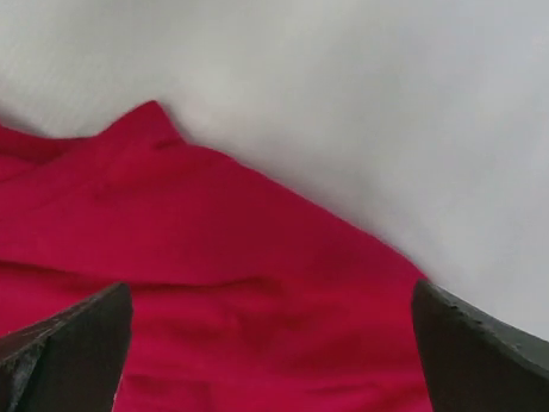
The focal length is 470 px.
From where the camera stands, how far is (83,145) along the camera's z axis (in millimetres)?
210

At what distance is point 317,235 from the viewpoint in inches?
8.47

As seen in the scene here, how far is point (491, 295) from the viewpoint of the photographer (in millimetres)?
220

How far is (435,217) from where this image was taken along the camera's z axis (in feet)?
0.701

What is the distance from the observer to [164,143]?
0.687ft

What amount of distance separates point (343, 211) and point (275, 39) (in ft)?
0.264

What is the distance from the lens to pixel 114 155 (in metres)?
0.210

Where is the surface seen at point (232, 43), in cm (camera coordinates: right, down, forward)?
(-1.8, -6.9, 20.2)

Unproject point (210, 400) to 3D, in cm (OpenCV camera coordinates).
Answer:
(-3.2, 9.8, 23.1)

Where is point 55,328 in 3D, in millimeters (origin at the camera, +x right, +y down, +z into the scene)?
(-48, 27, 102)

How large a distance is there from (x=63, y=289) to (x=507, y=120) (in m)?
0.219

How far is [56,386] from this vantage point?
0.096 m

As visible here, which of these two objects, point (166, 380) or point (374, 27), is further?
point (166, 380)

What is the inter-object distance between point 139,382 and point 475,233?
0.585 feet

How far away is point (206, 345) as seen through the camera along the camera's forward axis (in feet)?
0.741

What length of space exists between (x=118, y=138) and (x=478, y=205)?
0.165m

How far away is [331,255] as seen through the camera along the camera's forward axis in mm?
216

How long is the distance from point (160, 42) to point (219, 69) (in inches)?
1.08

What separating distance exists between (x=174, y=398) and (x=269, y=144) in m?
0.135
